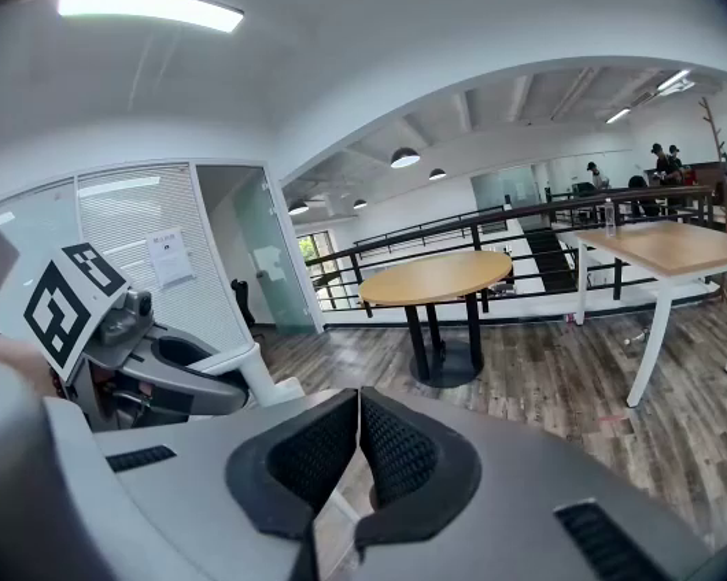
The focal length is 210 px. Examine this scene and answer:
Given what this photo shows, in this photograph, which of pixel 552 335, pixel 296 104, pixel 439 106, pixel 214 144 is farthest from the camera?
pixel 439 106

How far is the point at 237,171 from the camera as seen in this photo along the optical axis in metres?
2.087

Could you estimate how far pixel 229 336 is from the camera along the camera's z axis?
179.3 centimetres

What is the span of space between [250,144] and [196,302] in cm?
199.7

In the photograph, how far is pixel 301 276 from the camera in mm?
2603

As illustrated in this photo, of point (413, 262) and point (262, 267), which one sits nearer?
point (413, 262)

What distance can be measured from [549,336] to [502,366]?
521 millimetres

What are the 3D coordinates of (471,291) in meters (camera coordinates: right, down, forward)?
(0.473, 0.004, 0.851)

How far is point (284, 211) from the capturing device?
97.24 inches

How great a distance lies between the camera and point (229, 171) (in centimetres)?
200.6

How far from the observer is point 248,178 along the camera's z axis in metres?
2.403

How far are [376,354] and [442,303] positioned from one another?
95.8 cm

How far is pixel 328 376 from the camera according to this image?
1.765 meters

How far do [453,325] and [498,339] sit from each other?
1.585 feet

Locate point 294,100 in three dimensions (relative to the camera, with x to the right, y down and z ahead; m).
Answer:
(-0.871, -2.392, 1.971)

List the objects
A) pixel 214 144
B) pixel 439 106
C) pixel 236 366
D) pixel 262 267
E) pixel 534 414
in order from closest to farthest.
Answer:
pixel 236 366, pixel 534 414, pixel 214 144, pixel 262 267, pixel 439 106

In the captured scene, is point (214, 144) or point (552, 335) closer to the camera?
point (552, 335)

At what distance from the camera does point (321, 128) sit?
1.913 metres

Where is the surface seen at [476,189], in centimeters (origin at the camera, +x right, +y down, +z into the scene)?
(390.7, -345.9, 619.0)

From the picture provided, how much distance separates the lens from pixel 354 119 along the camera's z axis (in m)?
1.704

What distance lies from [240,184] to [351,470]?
335.0cm

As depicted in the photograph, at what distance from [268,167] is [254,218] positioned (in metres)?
0.721

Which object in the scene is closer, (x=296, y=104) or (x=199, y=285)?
(x=199, y=285)
